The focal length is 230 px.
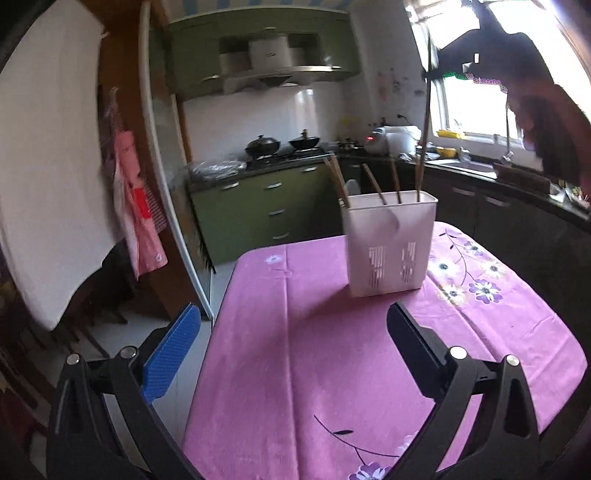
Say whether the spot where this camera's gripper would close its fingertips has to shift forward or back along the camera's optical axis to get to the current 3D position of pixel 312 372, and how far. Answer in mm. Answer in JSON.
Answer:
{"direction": "forward", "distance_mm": 117}

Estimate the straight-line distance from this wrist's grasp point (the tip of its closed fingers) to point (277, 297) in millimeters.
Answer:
277

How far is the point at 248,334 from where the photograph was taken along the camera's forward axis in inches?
12.77

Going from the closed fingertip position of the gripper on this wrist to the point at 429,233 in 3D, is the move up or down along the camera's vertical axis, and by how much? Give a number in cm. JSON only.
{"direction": "up", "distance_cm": 4.8}

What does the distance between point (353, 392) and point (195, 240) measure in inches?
62.15

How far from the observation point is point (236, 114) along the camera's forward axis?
6.307 ft

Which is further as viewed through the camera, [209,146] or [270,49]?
[209,146]

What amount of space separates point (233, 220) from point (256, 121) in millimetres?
1052

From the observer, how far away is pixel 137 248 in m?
0.99

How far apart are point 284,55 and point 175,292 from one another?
214.0 cm

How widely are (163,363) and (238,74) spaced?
199.4 cm

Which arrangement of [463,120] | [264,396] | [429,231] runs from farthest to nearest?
[463,120]
[429,231]
[264,396]

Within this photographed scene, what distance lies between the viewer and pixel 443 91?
3.889 ft

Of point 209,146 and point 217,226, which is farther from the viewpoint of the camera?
point 209,146

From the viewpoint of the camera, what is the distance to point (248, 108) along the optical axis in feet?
6.35

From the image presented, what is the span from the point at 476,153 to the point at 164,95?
7.280 ft

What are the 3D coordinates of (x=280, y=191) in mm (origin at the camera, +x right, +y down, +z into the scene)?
(-106, -413, 1805)

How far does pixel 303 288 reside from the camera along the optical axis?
411 mm

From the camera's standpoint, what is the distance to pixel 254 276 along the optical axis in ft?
1.56

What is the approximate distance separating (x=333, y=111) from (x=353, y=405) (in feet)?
8.50

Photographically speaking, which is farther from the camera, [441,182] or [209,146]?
[209,146]

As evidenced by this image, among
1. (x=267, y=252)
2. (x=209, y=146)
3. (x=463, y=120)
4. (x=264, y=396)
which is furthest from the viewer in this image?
(x=209, y=146)

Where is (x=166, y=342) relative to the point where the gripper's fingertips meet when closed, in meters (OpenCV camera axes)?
(-0.050, 0.005, -0.057)

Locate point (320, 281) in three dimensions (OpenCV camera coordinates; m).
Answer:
(0.051, 0.073, 0.423)

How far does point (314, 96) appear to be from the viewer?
2.07m

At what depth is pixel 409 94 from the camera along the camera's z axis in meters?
1.41

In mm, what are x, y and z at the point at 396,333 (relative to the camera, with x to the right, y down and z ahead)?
(47, 42, 91)
